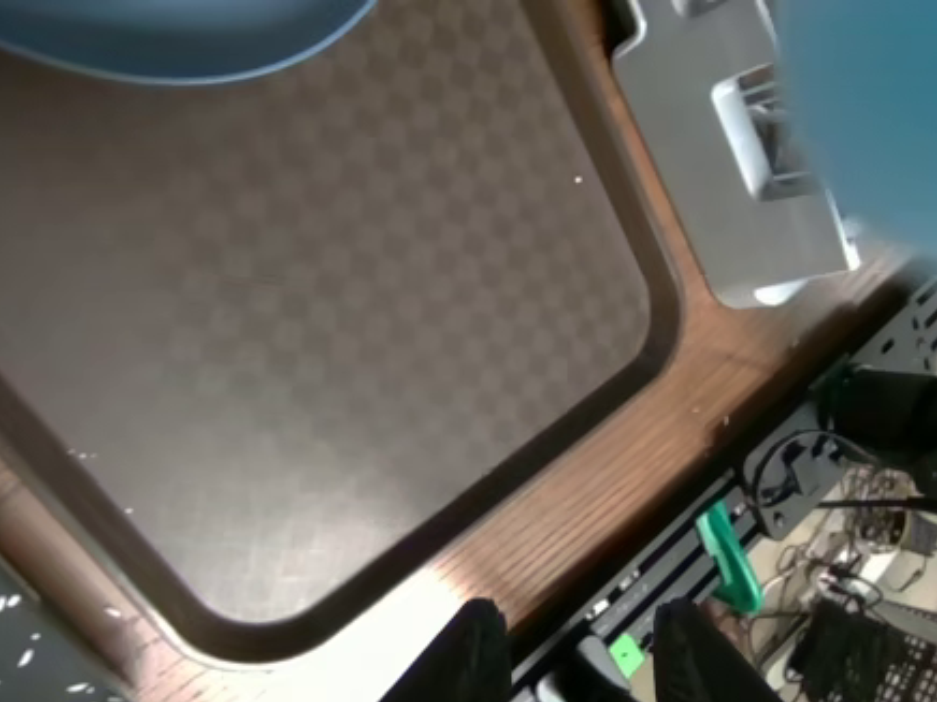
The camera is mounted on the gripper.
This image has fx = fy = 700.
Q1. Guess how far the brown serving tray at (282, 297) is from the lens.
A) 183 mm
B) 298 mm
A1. B

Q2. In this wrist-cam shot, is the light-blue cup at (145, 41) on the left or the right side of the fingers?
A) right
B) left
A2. B

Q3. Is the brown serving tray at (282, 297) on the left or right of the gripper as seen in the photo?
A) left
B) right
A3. A

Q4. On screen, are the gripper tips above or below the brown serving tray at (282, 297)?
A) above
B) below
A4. B

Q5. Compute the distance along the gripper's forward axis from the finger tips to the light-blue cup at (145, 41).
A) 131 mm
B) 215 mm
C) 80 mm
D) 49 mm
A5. B

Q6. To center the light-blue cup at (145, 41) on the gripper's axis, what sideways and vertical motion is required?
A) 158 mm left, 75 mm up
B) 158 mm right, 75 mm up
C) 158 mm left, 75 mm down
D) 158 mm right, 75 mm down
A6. A

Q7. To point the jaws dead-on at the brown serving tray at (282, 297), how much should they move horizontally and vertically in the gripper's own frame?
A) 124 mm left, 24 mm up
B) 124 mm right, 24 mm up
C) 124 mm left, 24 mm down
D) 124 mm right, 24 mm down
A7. C

